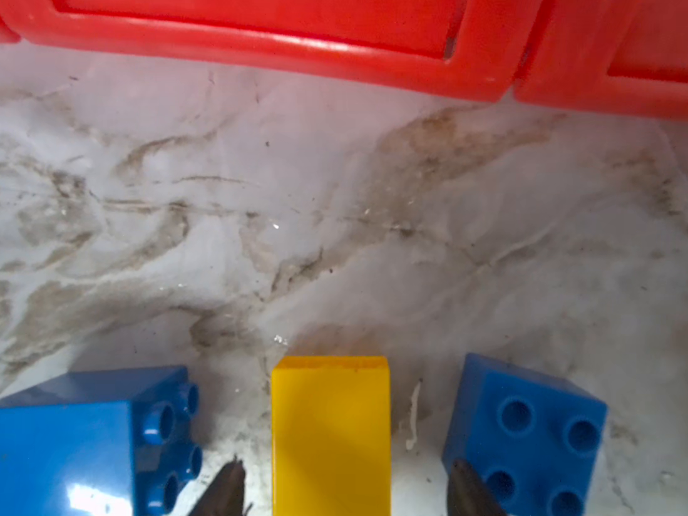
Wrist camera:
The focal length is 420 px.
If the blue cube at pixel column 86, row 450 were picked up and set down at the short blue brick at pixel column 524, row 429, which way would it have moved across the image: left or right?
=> right
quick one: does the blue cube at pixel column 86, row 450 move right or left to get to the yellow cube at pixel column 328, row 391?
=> right
